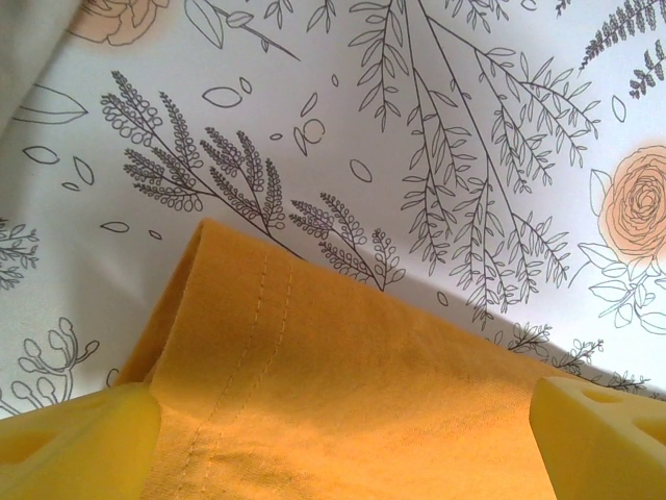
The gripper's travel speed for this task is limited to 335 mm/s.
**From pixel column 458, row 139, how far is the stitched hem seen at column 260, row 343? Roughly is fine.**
3 in

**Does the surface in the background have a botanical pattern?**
Yes, the background surface has a botanical pattern.

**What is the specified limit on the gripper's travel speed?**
335 mm/s

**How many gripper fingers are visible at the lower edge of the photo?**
Two gripper fingers are visible.

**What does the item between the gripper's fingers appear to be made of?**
It appears to be made of woven fabric.

